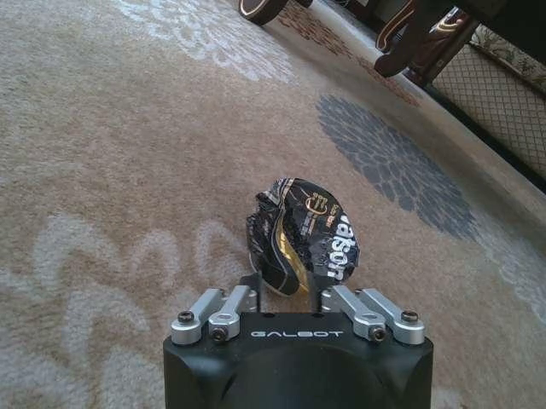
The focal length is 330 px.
Q1. Which one's nearer, pixel 259,93 or pixel 387,241?
A1. pixel 387,241

Q2. Estimate the distance between the camera and pixel 440,150.
A2. 87.1 centimetres

Q3. Can you tell me which is farther away, pixel 426,31 or pixel 118,228?
A3. pixel 426,31

Q4. From the camera's viewpoint, is pixel 125,235 closer in than pixel 431,323? True or false?
A4. true

Q5. how far away is pixel 387,241 from pixel 125,235
A5. 28.5 centimetres

